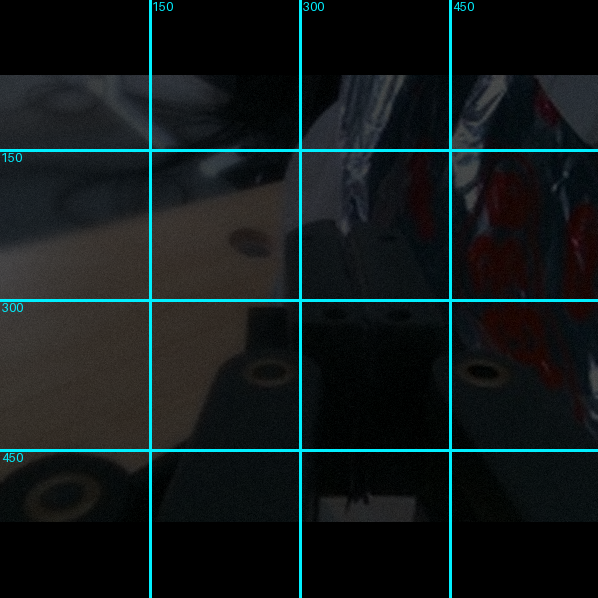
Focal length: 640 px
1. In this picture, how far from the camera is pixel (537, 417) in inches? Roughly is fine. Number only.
3
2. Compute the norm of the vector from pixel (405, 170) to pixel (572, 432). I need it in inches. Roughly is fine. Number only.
4
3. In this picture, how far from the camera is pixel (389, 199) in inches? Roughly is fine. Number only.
6
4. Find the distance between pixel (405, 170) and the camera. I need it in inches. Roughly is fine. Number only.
6
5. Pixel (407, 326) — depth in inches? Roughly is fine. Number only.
3
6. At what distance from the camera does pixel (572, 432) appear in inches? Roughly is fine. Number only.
3
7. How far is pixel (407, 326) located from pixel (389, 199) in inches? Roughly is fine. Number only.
3
